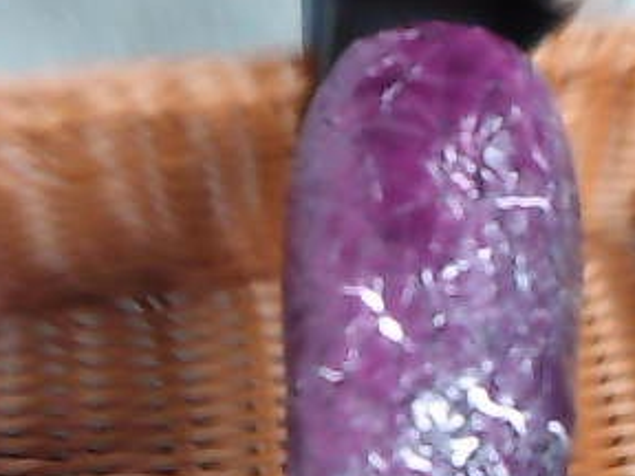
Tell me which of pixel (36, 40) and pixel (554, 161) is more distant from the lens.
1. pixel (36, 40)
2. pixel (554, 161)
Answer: 1. pixel (36, 40)
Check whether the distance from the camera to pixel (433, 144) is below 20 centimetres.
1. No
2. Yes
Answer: 2. Yes
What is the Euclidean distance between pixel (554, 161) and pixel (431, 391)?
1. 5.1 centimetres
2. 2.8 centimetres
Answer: 2. 2.8 centimetres
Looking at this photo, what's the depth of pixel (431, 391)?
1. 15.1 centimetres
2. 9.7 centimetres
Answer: 2. 9.7 centimetres
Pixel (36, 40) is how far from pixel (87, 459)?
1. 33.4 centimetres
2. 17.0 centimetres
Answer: 2. 17.0 centimetres
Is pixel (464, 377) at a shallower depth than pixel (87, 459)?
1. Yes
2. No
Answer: 1. Yes
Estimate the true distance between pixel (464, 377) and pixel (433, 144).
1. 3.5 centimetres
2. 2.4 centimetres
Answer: 2. 2.4 centimetres
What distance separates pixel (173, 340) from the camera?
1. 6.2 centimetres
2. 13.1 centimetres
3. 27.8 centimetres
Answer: 3. 27.8 centimetres
